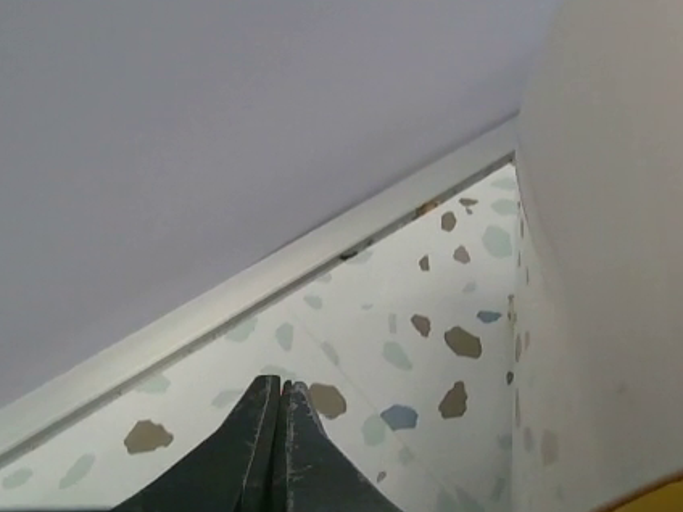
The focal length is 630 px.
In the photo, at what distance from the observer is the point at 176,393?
0.884ft

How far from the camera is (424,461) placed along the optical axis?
259 millimetres

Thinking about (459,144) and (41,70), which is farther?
(459,144)

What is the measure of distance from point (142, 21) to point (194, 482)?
6.60 inches

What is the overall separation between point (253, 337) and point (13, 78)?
149 mm

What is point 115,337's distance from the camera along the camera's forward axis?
0.29 meters

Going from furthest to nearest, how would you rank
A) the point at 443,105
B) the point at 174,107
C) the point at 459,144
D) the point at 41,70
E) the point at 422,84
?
the point at 459,144 > the point at 443,105 > the point at 422,84 > the point at 174,107 > the point at 41,70

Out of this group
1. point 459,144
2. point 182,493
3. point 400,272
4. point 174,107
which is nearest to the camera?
point 182,493

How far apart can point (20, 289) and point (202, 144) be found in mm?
94

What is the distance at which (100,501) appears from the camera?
0.24m

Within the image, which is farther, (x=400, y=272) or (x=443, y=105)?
(x=443, y=105)

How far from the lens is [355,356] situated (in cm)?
28.7

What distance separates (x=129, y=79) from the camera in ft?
0.71

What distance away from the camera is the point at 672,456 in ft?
0.29

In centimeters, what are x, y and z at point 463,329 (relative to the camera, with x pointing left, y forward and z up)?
(-5.8, 30.0, -3.5)

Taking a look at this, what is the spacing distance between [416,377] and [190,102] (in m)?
0.15

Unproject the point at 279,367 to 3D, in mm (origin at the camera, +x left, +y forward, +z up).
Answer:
(28, 281, -51)

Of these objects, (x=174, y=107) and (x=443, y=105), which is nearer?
(x=174, y=107)

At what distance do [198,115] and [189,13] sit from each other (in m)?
0.05

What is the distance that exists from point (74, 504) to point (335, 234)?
0.619 feet

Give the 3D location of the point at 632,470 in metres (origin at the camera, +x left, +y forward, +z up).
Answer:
(-0.045, 0.096, -0.033)

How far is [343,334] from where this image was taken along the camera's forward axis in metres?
0.29

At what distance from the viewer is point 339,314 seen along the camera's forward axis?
11.82 inches
